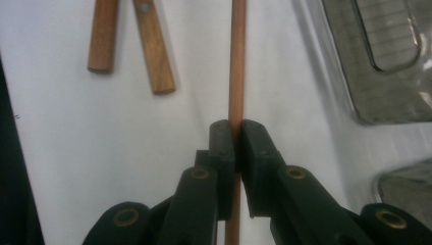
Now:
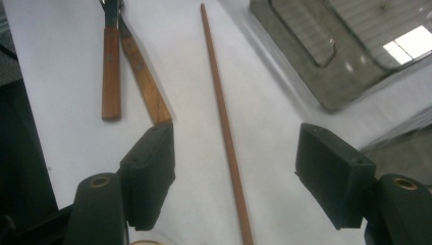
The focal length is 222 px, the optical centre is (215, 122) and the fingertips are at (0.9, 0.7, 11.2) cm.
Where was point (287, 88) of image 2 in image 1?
[323, 81]
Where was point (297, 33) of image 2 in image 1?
[365, 19]
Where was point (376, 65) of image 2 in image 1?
out of view
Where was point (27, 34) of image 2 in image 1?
out of view
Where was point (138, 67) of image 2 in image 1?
[143, 8]
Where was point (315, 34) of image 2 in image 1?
[389, 27]
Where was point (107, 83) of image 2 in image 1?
[99, 21]
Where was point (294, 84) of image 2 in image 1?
[333, 77]
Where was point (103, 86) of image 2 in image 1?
[93, 24]
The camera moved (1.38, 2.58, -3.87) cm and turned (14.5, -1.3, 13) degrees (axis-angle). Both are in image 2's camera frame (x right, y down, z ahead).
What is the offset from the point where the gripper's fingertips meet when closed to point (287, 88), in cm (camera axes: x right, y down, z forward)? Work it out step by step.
Same point in image 1: (323, 81)
Lens distortion: small
Corrected for the turn = (323, 81) rotated by (-14.5, 1.3, -13) degrees = (321, 114)
Parallax in x = 321 - 287 = 34 px
Pixels from centre = 321 - 215 = 106 px
Depth = (focal length * move right - pixels from centre * move ahead) / parallax = (222 * 1.38 - 106 * (-3.87)) / 34 = (306.36 - (-410.22)) / 34 = 716.58 / 34 = 21.1 cm
Right of the camera = (x - centre x) * depth / focal length = (287 - 215) * 21.1 / 222 = 6.8 cm
Down from the camera = (y - centre y) * depth / focal length = (88 - 122) * 21.1 / 222 = -3.2 cm
From the fingertips = (right, down, depth) - fingertips = (6.8, -3.2, 21.1) - (0.9, 0.7, 11.2) = (5.9, -3.9, 9.9) cm
Between the fingers? no
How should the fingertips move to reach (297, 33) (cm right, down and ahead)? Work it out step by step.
Same point in image 1: (365, 19)
Lens distortion: small
Corrected for the turn = (365, 19) rotated by (-14.5, 1.3, -13) degrees = (339, 52)
Parallax in x = 339 - 297 = 42 px
Pixels from centre = 339 - 215 = 124 px
Depth = (focal length * move right - pixels from centre * move ahead) / parallax = (222 * 1.38 - 124 * (-3.87)) / 42 = (306.36 - (-479.88)) / 42 = 786.24 / 42 = 18.7 cm
Right of the camera = (x - centre x) * depth / focal length = (297 - 215) * 18.7 / 222 = 6.9 cm
Down from the camera = (y - centre y) * depth / focal length = (33 - 122) * 18.7 / 222 = -7.5 cm
From the fingertips = (right, down, depth) - fingertips = (6.9, -7.5, 18.7) - (0.9, 0.7, 11.2) = (6.0, -8.2, 7.5) cm
Between the fingers? no
